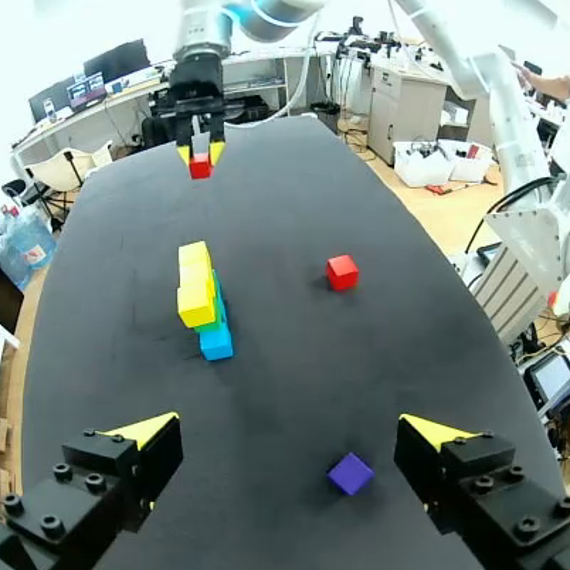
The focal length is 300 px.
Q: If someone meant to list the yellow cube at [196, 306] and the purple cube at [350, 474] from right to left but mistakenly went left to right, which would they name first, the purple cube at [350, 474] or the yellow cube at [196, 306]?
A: the yellow cube
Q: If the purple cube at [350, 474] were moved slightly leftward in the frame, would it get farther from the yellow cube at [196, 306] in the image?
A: no
